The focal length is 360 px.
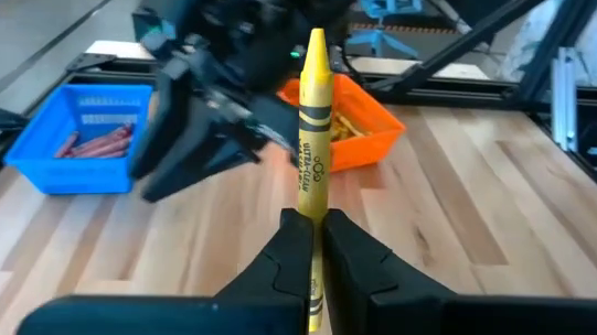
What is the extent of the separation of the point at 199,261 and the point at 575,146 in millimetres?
542

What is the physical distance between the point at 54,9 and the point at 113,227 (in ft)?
12.407

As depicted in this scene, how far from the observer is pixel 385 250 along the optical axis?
3.03 inches

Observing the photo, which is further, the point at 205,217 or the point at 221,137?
the point at 205,217

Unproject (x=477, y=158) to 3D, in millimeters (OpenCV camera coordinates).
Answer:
(242, -13, 493)

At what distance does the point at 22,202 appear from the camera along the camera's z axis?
35.2cm

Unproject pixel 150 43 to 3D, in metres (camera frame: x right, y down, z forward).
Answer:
(-0.113, -0.095, 0.267)

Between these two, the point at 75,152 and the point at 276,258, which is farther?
the point at 75,152

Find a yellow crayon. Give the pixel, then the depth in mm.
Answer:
[313, 119], 91 mm

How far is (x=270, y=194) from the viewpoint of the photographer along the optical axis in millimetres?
402

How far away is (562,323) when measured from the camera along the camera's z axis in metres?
0.037

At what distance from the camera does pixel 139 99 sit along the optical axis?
44.6cm

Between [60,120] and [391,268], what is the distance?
0.465m

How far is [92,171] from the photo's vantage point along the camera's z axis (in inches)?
13.46

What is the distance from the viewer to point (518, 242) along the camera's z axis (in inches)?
15.02

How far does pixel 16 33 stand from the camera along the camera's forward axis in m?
2.678

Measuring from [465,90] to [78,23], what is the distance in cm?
335.4

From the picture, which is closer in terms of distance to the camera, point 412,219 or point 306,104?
point 306,104
